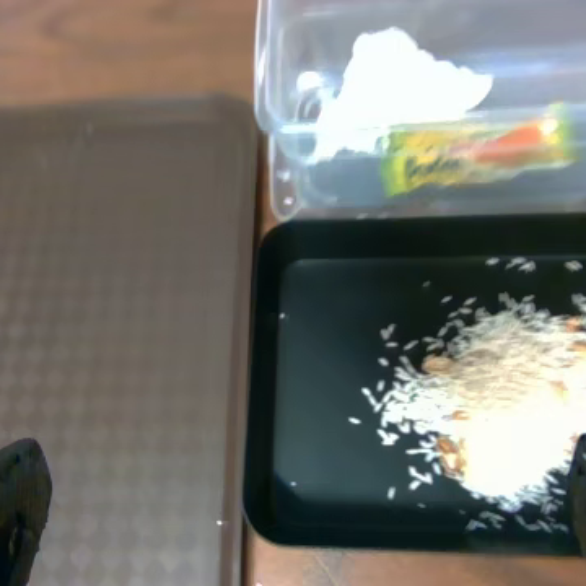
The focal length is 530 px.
How far must I push the gripper forward so the fingertips line up with the black tray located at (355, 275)? Answer: The approach-axis offset between the TCP and the black tray is 10.1 inches.
does the tool need to go right to center on the black tray
Reply YES or NO. Answer: YES.
